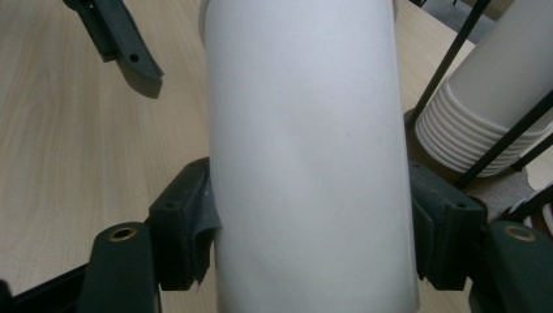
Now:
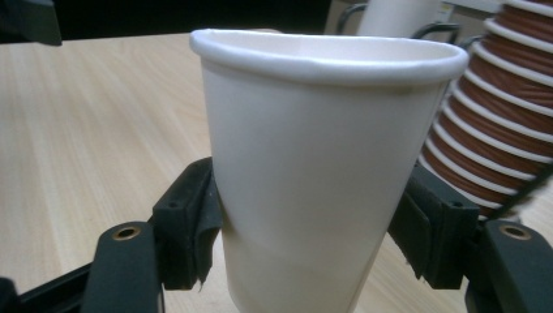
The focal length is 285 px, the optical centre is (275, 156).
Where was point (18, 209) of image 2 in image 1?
[76, 171]
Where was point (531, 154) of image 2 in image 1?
out of view
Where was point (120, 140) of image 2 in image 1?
[181, 105]
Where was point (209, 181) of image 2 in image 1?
on the gripper
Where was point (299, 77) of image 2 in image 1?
moved
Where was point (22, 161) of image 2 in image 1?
[87, 115]
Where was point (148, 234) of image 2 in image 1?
on the gripper
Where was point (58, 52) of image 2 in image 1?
out of view
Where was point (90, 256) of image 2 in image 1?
hidden
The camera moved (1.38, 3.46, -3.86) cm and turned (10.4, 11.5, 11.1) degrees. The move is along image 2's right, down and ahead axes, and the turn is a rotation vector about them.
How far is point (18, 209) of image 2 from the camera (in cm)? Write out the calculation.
Same point in image 1: (76, 171)
Lens distortion: small
With the camera's turn undone = (76, 171) rotated by (-10.4, -11.5, -11.1) degrees = (-22, 286)
Shift in y = 286 - 209 = 77 px
Pixels from centre = 286 - 156 = 130 px
Depth = (focal length × move down - pixels from centre × move ahead) / shift = (285 × 3.46 - 130 × (-3.86)) / 77 = (986.1 - (-501.8)) / 77 = 1487.9 / 77 = 19.3 cm
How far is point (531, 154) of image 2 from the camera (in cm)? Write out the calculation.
Same point in image 1: out of view, so can't triangulate
Depth ≈ 16.4 cm
